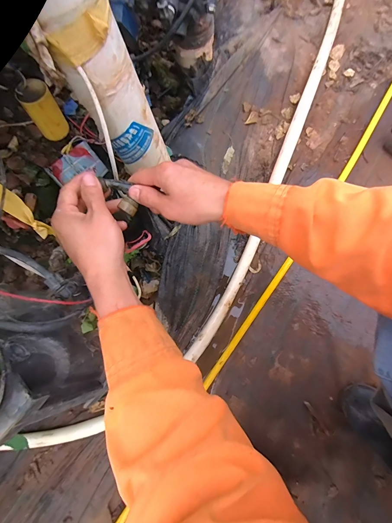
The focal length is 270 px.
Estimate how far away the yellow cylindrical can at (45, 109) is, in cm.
36.2
